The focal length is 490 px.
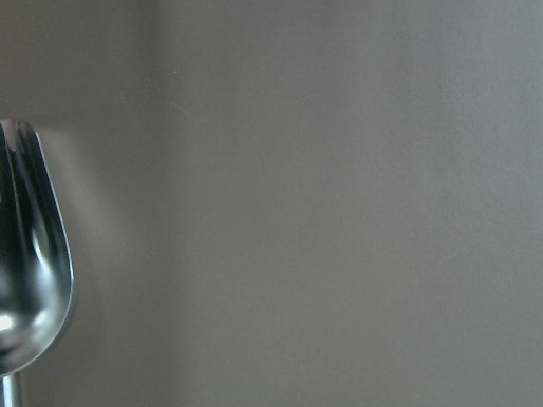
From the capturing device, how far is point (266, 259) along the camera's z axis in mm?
311

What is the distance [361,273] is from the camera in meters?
0.31

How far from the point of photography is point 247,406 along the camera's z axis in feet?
1.05

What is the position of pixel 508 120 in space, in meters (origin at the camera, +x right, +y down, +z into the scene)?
(0.150, -0.053, 0.301)

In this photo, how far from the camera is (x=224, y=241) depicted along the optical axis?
0.31 m

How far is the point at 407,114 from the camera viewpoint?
30.2 cm

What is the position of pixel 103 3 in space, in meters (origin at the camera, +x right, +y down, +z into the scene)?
(-0.102, -0.121, 0.299)

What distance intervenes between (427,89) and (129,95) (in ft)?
0.61

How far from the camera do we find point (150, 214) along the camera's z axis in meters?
0.31

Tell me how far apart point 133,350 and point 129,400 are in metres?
0.03

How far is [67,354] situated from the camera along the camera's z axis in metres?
0.32

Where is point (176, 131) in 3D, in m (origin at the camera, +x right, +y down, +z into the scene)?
(-0.058, -0.045, 0.305)

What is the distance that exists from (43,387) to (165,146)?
0.17 meters

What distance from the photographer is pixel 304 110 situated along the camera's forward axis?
0.993ft

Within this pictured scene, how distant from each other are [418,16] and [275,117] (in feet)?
0.36

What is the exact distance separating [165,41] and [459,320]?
0.26 meters

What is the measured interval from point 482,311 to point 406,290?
2.05 inches

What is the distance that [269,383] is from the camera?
0.32 metres
